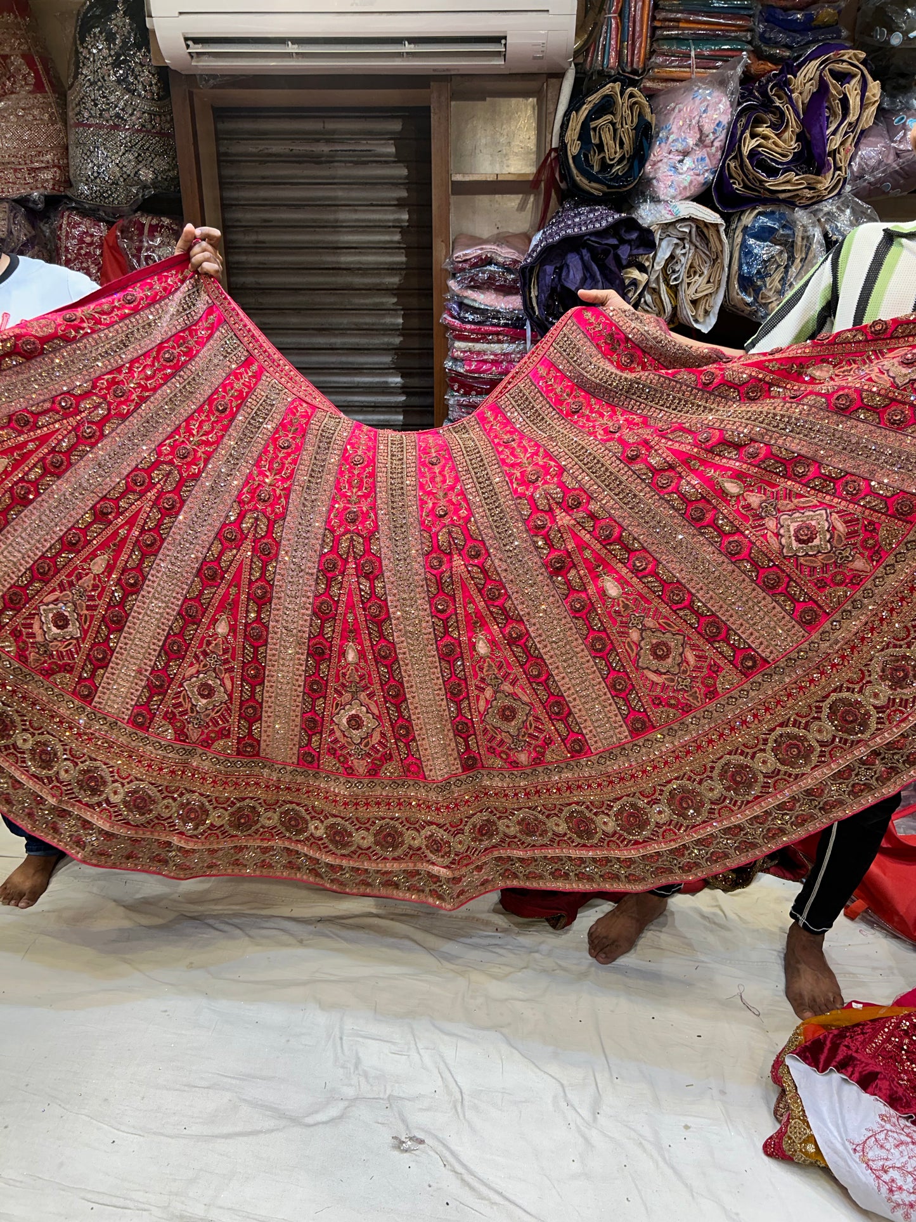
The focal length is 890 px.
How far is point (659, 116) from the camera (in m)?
1.935
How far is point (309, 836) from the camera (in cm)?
137.4
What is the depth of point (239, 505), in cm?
133.1
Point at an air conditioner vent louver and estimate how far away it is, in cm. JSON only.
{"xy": [348, 51], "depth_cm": 187.5}
